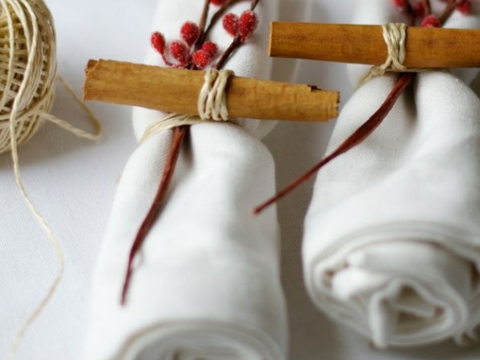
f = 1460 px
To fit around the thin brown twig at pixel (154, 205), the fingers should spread 0.3 cm.
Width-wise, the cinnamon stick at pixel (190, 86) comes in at 1.3 cm.
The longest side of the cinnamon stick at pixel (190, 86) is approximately 8.1 cm.
